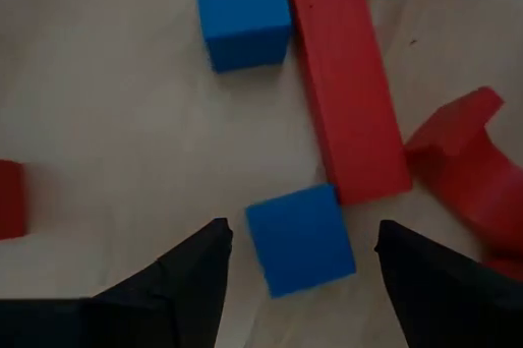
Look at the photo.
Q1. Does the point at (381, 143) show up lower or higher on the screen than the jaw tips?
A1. Higher

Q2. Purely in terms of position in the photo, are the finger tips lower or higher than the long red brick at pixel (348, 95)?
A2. Lower

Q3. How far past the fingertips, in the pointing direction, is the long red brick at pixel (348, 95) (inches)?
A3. About 1.3 inches

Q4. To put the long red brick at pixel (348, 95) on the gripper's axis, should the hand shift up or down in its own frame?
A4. Up

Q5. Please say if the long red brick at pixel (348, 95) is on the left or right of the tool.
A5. Right

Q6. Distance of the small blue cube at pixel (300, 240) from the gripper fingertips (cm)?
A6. About 0.4 centimeters

